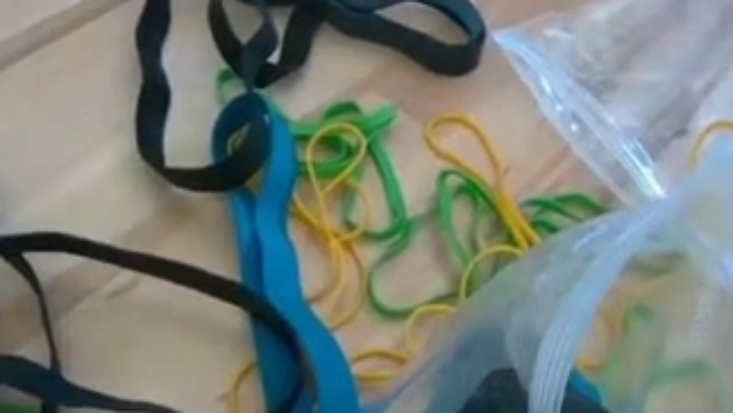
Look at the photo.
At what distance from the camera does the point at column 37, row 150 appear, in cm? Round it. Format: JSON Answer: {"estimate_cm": 33}
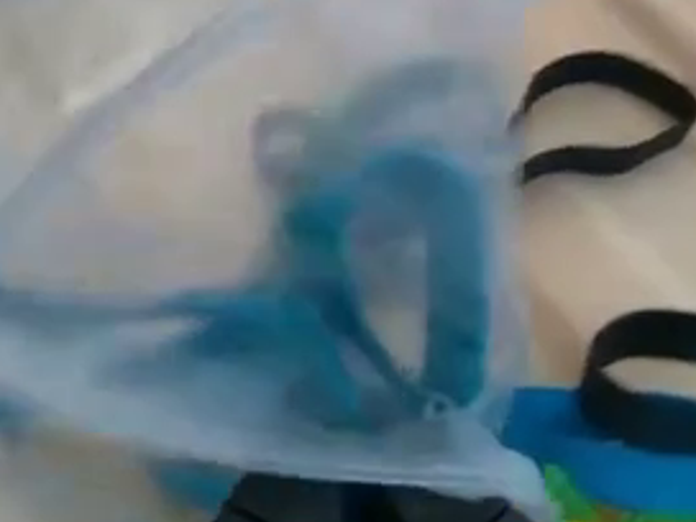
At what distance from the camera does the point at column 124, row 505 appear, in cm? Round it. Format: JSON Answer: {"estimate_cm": 22}
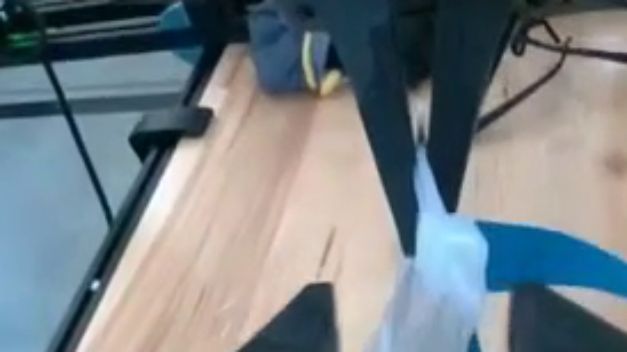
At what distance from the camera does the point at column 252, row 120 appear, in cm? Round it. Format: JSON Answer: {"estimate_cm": 51}
